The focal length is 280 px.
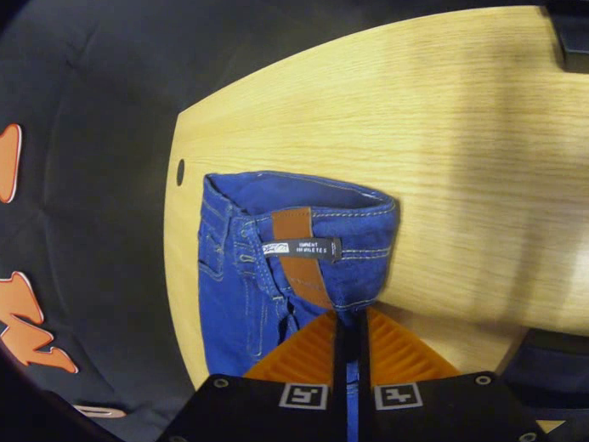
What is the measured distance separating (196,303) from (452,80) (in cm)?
47.8

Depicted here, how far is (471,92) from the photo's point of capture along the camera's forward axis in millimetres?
93

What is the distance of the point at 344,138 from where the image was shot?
0.157 m

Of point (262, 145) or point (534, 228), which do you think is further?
point (262, 145)

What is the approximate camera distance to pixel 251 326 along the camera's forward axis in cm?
22.9

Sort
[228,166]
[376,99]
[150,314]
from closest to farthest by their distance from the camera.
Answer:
[376,99]
[228,166]
[150,314]

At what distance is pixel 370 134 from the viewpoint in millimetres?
142

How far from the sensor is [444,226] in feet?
0.361

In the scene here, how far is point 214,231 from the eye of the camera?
0.300 meters

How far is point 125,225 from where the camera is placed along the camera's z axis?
0.541 metres

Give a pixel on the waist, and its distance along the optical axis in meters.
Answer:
(303, 215), 0.134 meters

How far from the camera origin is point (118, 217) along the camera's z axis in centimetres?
52.4

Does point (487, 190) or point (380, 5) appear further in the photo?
point (380, 5)

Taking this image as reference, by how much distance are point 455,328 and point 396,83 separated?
0.150 meters

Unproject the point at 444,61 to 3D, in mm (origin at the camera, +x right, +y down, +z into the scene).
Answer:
(73, -92, 100)

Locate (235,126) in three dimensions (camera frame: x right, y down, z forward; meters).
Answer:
(-0.068, -0.116, 0.281)

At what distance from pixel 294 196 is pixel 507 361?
173mm

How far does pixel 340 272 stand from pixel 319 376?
5.5 cm
